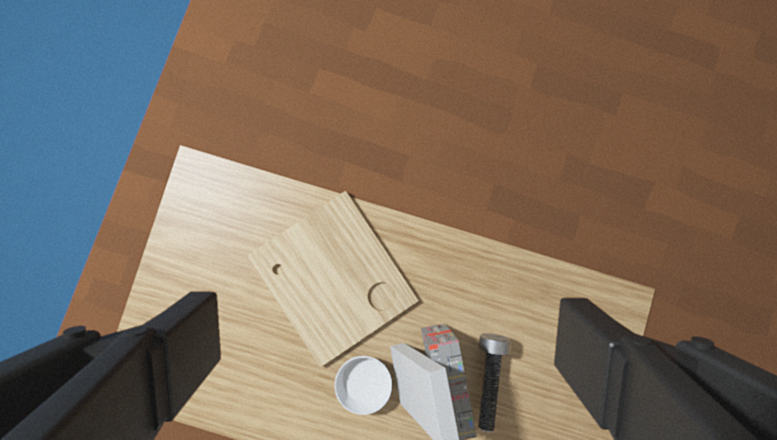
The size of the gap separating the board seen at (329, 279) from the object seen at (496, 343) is 0.09 meters.
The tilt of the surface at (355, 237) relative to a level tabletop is 0°.
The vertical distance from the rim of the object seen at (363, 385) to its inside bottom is 0.02 meters.
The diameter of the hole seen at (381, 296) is 0.04 meters.
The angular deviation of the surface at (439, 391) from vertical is 75°.
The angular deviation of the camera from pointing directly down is 4°.
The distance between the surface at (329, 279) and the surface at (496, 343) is 0.21 meters.
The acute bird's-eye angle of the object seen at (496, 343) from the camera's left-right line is 83°.
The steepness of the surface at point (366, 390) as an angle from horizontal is 0°.
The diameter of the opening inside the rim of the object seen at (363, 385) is 0.07 meters.
